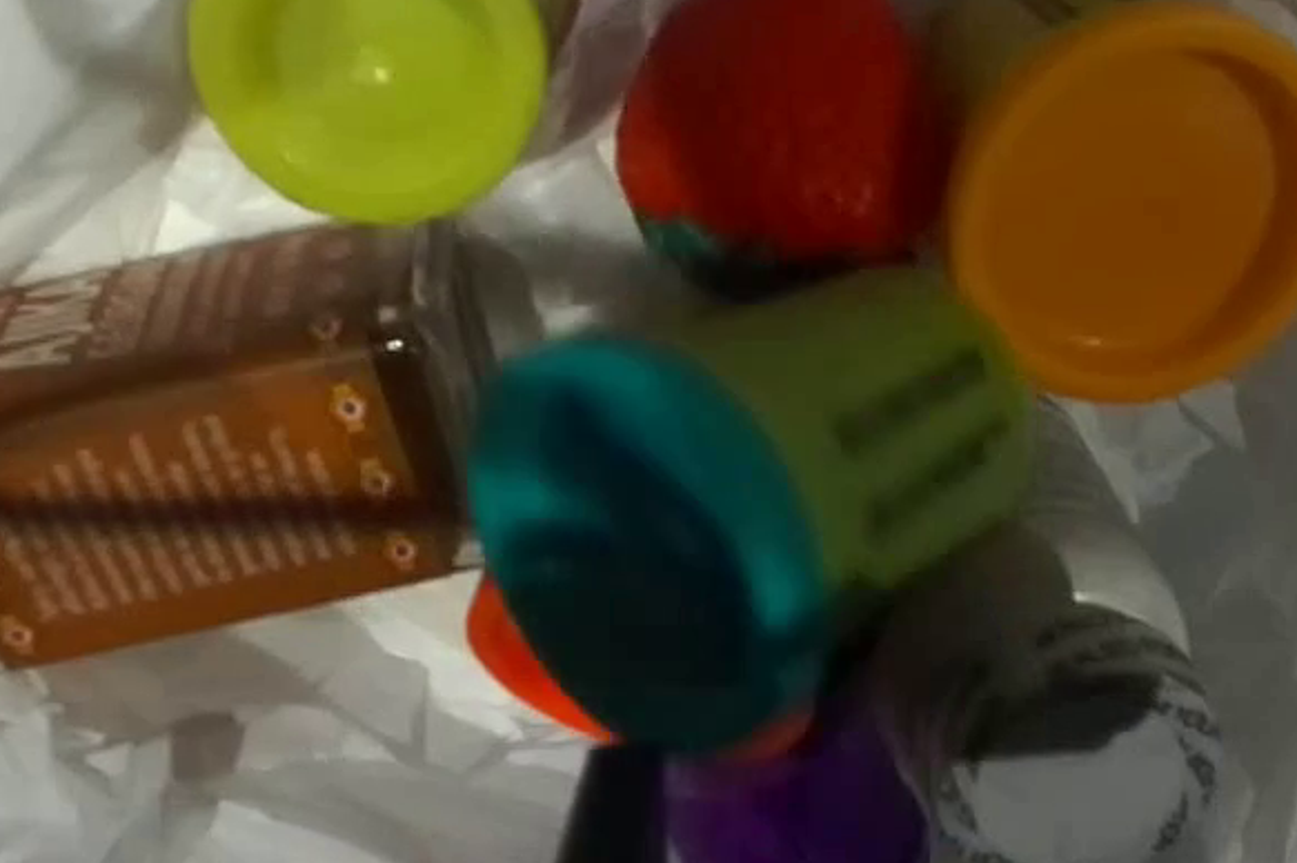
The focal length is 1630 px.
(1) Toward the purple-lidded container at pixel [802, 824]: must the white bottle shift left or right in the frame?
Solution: left
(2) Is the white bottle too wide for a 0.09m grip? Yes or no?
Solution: no
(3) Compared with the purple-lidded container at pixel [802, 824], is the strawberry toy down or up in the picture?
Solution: up
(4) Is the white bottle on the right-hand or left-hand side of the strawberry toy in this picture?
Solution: right
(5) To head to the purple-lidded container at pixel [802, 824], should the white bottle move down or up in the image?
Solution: down
